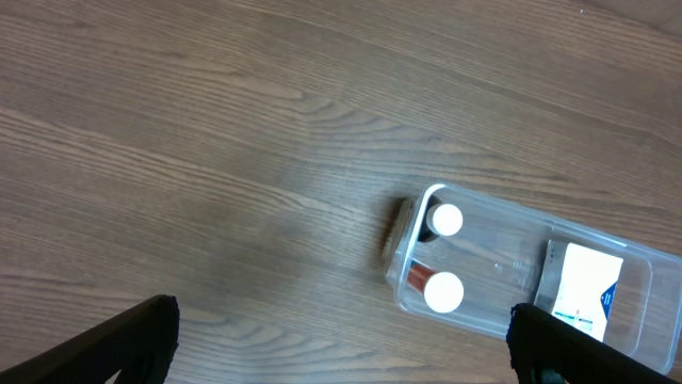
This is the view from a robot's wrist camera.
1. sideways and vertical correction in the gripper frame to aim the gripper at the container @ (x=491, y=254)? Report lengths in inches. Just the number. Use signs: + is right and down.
[7.6, 7.7]
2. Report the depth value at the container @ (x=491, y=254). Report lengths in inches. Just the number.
17.7
